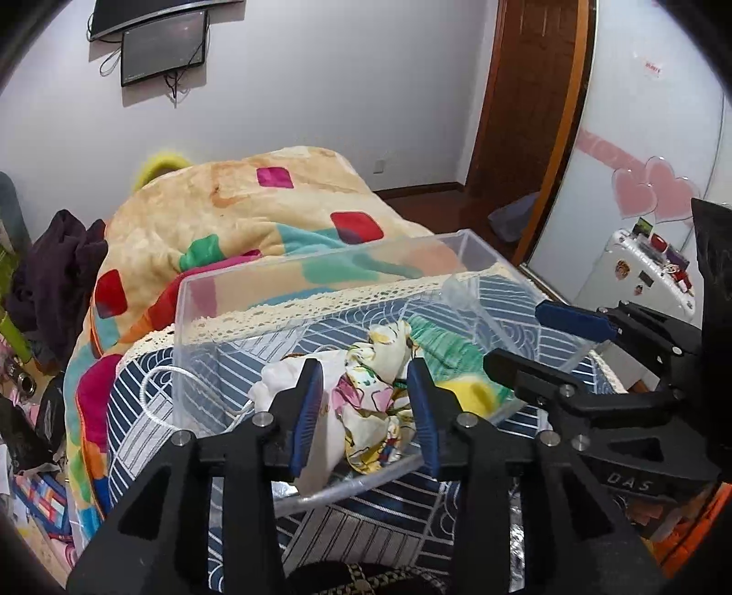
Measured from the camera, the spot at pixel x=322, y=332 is 24.2 centimeters away.
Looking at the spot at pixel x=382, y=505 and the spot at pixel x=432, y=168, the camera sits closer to the spot at pixel x=382, y=505.
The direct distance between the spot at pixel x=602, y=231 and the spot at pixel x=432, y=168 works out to 139.2 centimeters.
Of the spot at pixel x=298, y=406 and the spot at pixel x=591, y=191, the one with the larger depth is the spot at pixel x=591, y=191.
